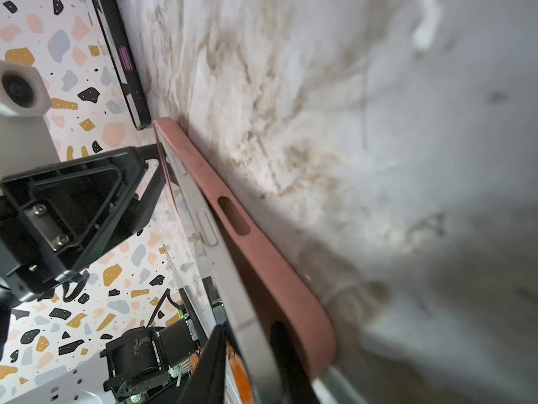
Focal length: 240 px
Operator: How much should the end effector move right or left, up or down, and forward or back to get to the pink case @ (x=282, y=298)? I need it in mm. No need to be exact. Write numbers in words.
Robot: Eleven millimetres to the right / thirty-three millimetres up / twelve millimetres back
